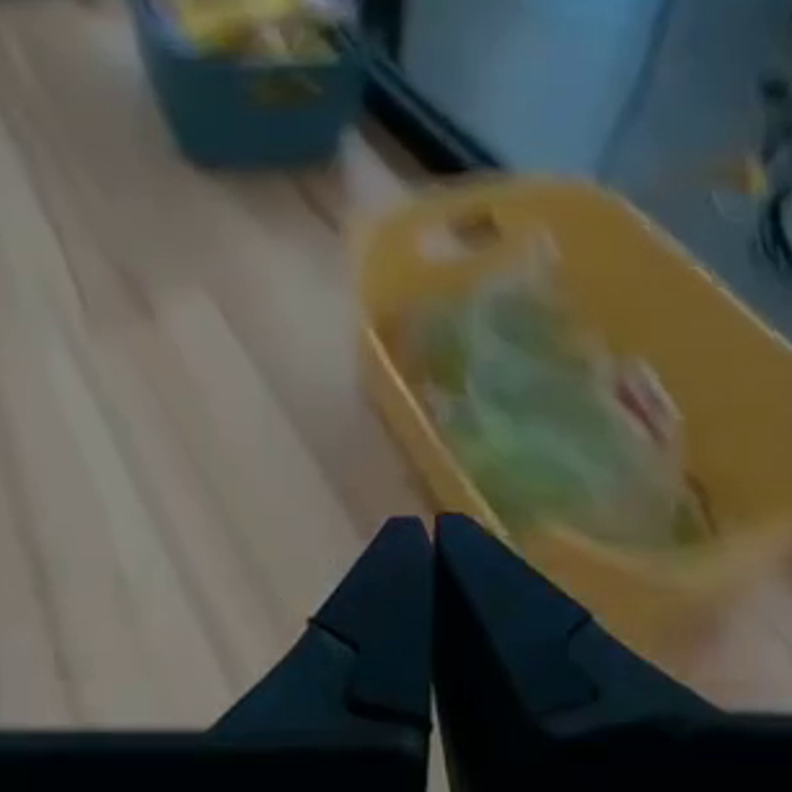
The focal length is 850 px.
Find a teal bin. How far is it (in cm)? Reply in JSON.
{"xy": [257, 115], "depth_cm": 37.4}
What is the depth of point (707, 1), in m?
2.96
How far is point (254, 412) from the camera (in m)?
0.29
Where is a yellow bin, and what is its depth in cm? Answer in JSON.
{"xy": [788, 456], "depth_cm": 24.3}
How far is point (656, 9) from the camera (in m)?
2.87
